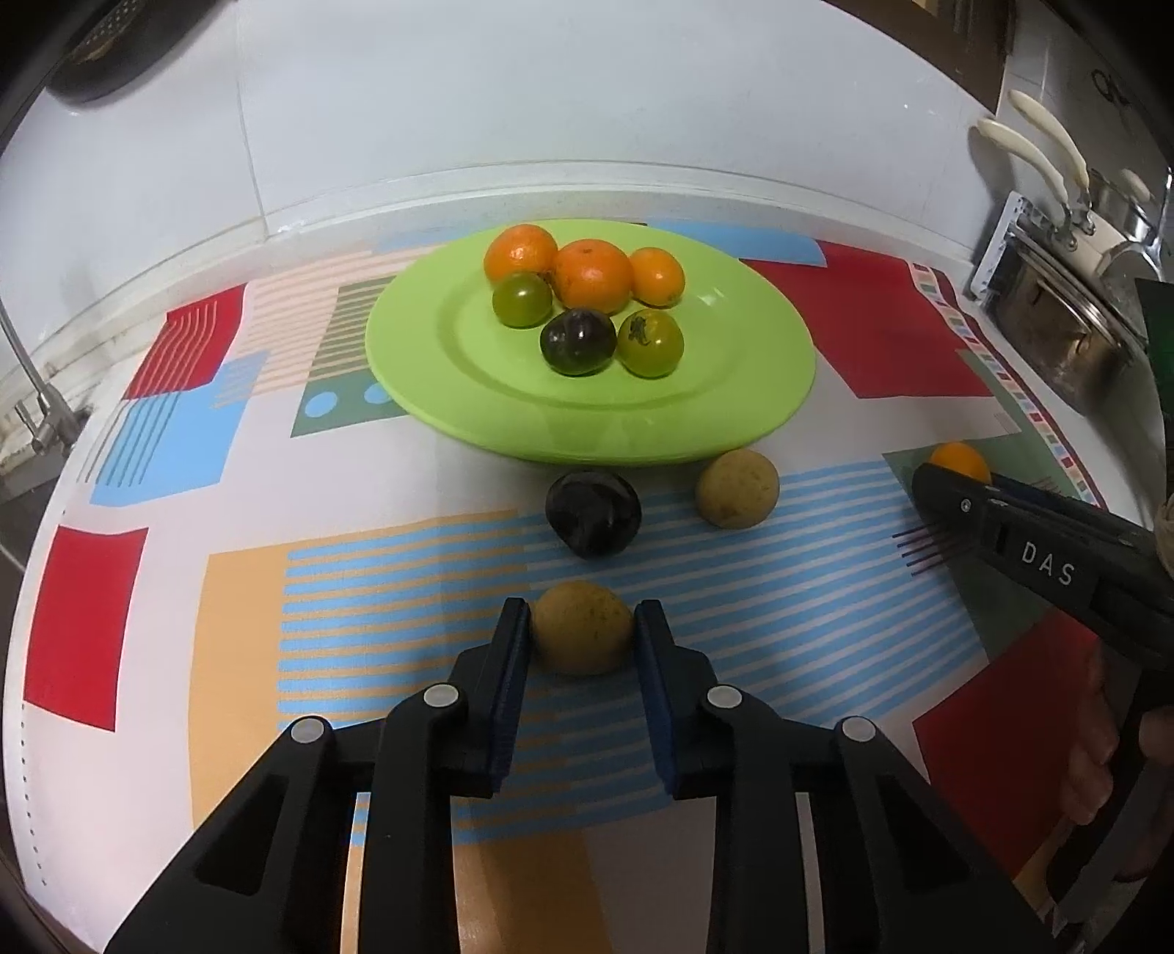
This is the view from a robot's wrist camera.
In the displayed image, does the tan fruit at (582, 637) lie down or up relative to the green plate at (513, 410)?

down

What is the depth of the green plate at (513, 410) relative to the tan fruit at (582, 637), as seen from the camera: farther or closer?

farther

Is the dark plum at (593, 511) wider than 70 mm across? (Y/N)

N

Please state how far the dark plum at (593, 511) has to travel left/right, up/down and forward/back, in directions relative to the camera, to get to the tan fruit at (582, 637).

3 mm to the left, 29 mm down, 26 mm back

